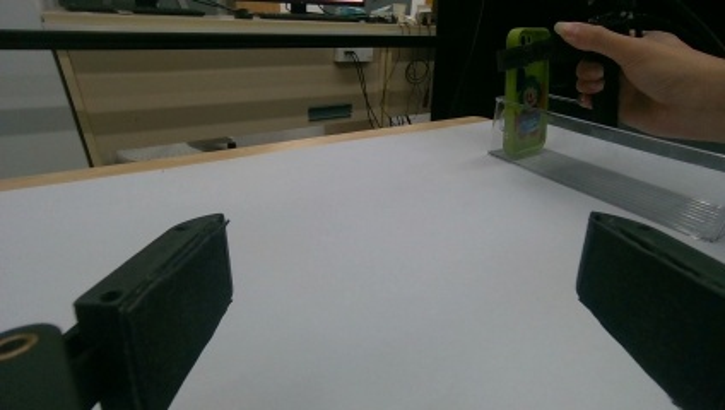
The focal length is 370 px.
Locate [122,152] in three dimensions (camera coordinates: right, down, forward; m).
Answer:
(-0.858, -0.186, 1.309)

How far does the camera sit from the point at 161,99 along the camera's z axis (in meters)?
1.290

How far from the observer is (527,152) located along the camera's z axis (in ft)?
1.468

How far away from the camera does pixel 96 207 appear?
325 millimetres

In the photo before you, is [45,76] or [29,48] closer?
[29,48]

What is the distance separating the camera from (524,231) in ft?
1.043

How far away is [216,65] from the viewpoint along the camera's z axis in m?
1.331

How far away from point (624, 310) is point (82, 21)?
4.744 ft

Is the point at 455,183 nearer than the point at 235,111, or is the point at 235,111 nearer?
the point at 455,183

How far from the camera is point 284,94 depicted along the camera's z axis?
1508 millimetres

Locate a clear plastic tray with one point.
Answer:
(618, 176)

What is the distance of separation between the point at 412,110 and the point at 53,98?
141.5cm

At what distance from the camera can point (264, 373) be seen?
0.604ft

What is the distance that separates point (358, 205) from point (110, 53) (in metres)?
1.229

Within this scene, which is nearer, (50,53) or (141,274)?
(141,274)

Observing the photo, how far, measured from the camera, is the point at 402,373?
18.8cm

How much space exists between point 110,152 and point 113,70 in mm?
280

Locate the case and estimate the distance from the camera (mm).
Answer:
(524, 89), 457 mm

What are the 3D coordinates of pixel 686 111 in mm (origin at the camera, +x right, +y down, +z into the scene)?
(295, -85, 337)
